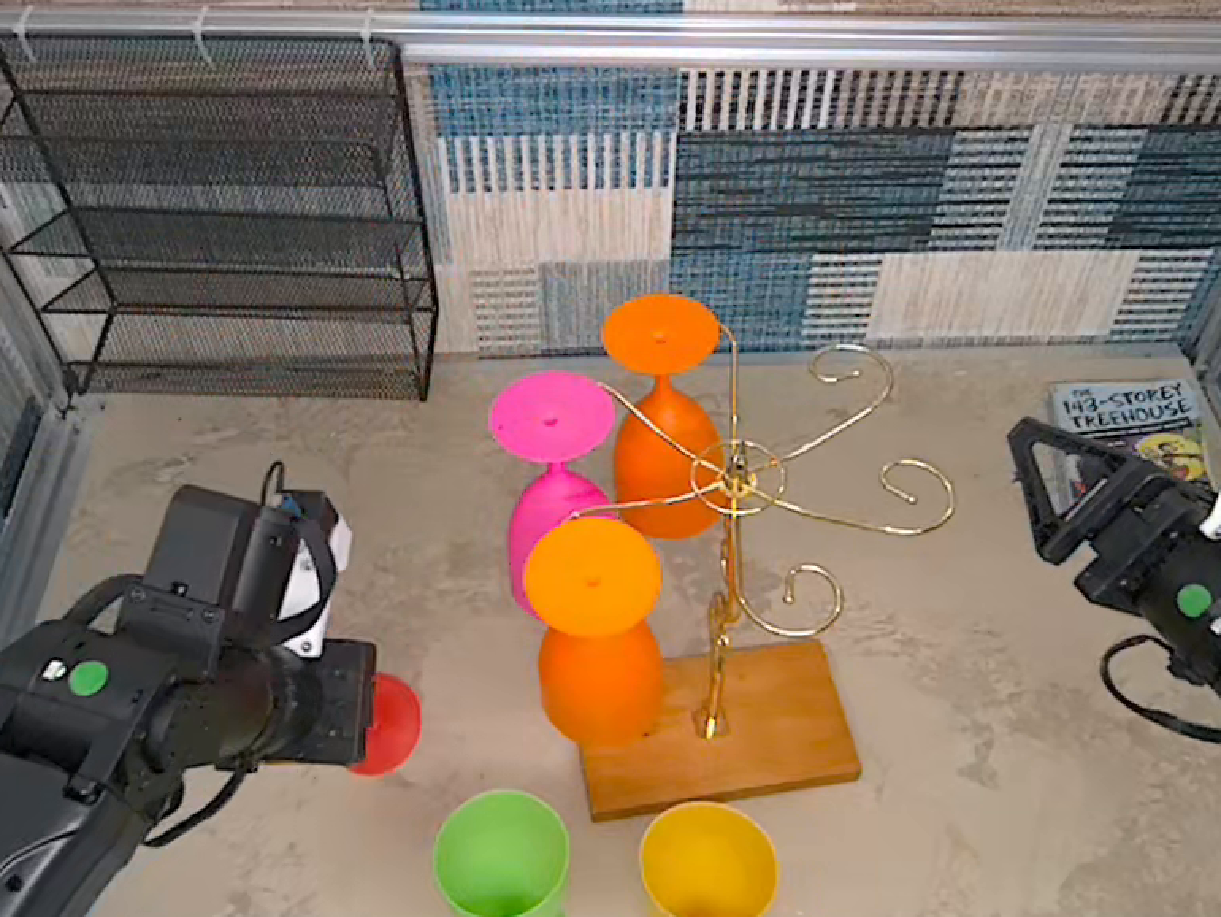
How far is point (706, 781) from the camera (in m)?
0.94
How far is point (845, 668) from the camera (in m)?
1.00
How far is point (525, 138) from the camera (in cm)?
107.7
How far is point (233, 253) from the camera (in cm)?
116.5
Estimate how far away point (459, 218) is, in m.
1.14
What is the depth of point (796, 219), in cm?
115.5
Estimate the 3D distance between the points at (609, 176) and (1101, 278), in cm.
51.4
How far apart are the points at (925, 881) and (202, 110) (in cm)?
85.9
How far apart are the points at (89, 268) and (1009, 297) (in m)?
0.91
